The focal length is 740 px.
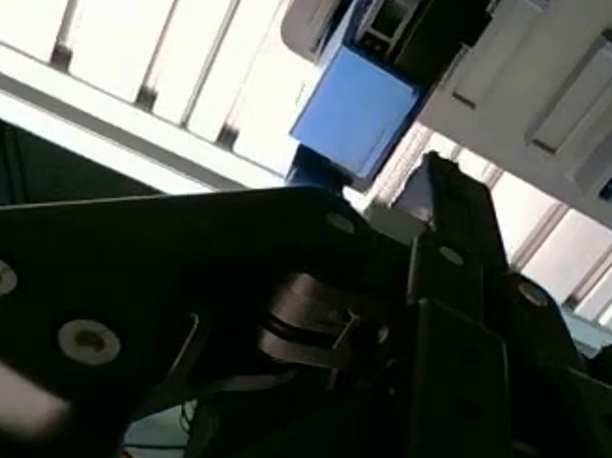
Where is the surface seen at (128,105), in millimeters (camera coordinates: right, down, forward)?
(-81, -57, 355)

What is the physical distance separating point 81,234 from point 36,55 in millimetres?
279

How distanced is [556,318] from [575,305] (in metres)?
0.280

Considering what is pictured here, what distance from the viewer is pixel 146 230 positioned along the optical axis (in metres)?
0.101

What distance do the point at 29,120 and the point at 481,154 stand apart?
21.1 cm

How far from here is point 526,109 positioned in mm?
323

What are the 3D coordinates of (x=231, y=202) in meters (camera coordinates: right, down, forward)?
(-0.011, -0.004, 0.114)

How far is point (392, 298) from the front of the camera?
0.119 meters

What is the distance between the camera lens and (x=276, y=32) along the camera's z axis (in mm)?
330

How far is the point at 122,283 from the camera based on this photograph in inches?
3.56

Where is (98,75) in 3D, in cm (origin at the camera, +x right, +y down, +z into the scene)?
(-9.3, -6.9, 35.0)

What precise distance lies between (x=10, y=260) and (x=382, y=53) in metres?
0.107

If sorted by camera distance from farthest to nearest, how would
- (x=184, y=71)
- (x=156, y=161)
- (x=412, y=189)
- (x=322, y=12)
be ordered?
(x=156, y=161)
(x=184, y=71)
(x=322, y=12)
(x=412, y=189)

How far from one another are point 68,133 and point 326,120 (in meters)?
0.221

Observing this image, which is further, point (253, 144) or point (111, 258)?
point (253, 144)

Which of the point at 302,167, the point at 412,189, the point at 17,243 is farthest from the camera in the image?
the point at 302,167

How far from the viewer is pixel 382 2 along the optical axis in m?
0.166

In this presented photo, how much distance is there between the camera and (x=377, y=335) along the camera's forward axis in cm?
11.6

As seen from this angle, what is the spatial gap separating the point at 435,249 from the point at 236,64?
0.768 ft

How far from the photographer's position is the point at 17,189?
1.325 metres

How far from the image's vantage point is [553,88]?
0.317 meters

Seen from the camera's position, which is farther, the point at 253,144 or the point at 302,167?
the point at 253,144

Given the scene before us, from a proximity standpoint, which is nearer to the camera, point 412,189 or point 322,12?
point 412,189
